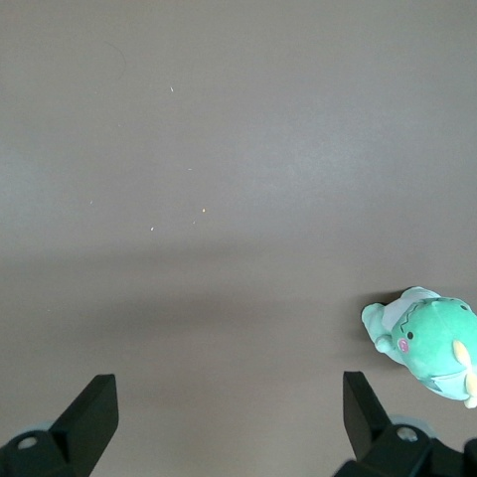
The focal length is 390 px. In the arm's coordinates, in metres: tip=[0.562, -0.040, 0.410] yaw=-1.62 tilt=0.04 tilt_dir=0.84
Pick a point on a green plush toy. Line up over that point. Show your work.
Green plush toy: pixel (428, 332)
Spot straight below the gripper: (253, 254)
Error right in the image: about 0.194 m
Error up in the image: about -0.067 m
Image right, in the arm's axes = (cos(yaw), sin(yaw)) = (cos(-1.62), sin(-1.62)) = (-0.049, -0.999)
Image up, in the arm's axes = (-sin(yaw), cos(yaw)) = (0.999, -0.049)
Move = error right * image right + error up * image up = 0.194 * (-0.049, -0.999) + (-0.067) * (0.999, -0.049) = (-0.076, -0.191) m
New position = tip + move = (0.562, -0.040) + (-0.076, -0.191) = (0.486, -0.231) m
Length of the move = sqrt((-0.076)^2 + (-0.191)^2) = 0.206 m
Lined up before moving (within 0.02 m)? 0.206 >= 0.02, so no
